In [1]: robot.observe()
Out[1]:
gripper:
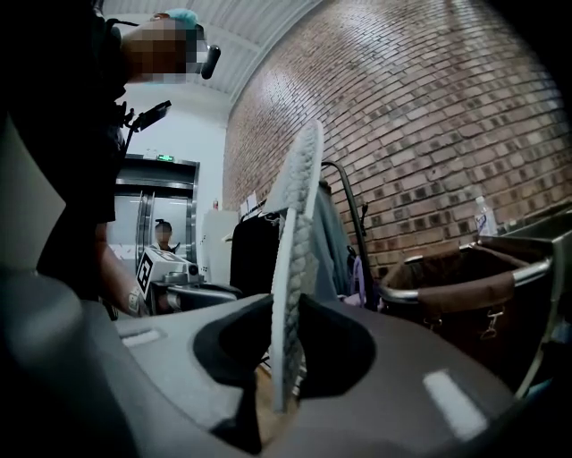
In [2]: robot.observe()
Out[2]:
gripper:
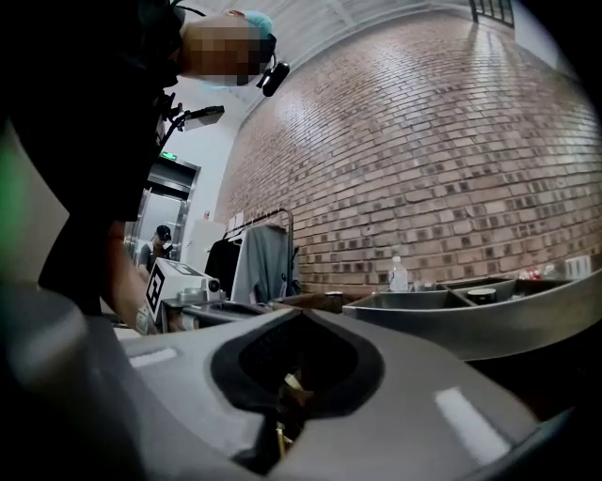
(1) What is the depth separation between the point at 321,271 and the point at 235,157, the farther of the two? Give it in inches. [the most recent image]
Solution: Measured from the camera, the point at 235,157 sits behind the point at 321,271 by 67.6 inches.
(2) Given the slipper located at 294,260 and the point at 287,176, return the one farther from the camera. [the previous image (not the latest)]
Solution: Checking the slipper located at 294,260 against the point at 287,176, the farther from the camera turns out to be the point at 287,176.
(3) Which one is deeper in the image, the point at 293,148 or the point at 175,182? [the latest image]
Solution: Between the point at 175,182 and the point at 293,148, the greater distance from the camera belongs to the point at 175,182.
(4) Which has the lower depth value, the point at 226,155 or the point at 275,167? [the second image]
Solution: Measured from the camera, the closer of the point at 226,155 and the point at 275,167 is the point at 275,167.
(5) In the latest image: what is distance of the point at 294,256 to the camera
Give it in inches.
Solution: From the look of it, the point at 294,256 is 27.6 inches from the camera.
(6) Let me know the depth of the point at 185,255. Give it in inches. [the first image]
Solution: The photo places the point at 185,255 at a depth of 86.8 inches.
